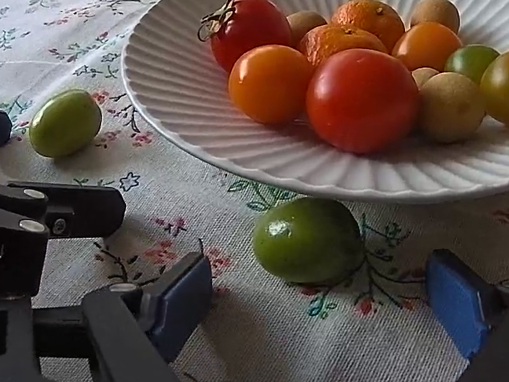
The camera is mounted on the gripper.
Jaw opening for the red tomato at <361, 99>?
a. 7.3cm
b. 3.7cm
c. 14.2cm
b
Checking: how far is the green tomato at <307, 239> from the red tomato at <361, 99>?
a. 8.5cm
b. 4.9cm
b
Which is nearer in depth, the red tomato at <361, 99> or the white ribbed bowl?
a. the red tomato
b. the white ribbed bowl
a
Estimate the distance between the camera and the green tomato at <307, 239>.
a. 9.9cm
b. 14.7cm
c. 6.6cm
b
